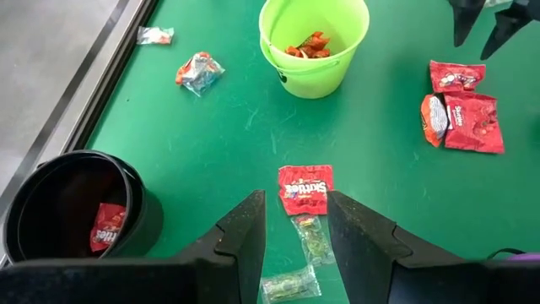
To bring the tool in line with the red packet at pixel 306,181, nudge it right.
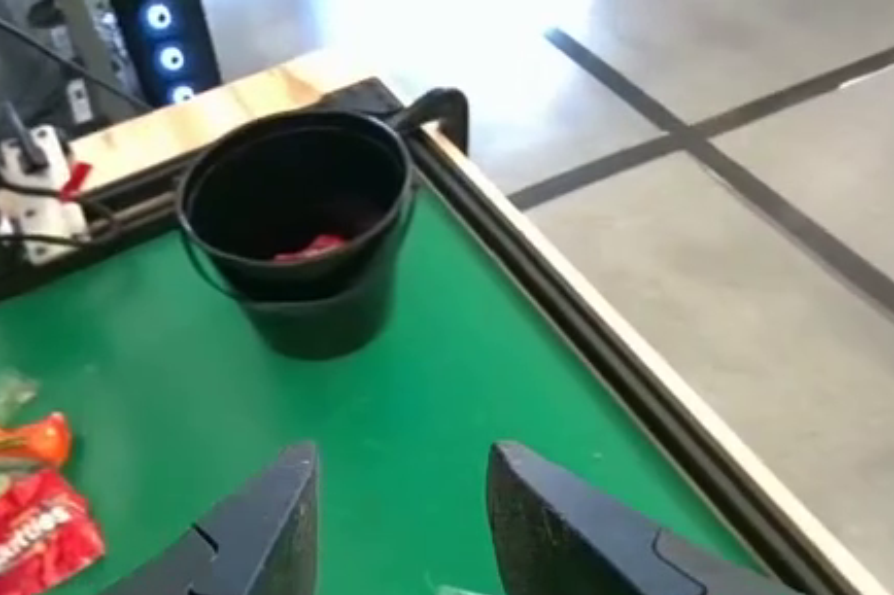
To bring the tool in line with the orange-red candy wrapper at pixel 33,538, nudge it left.
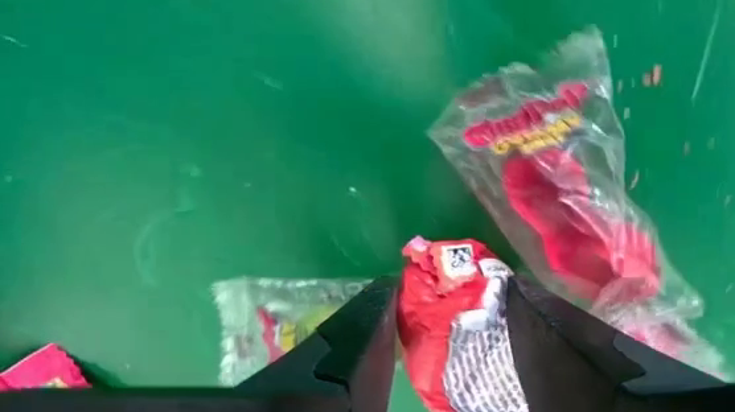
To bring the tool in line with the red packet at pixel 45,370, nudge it left.
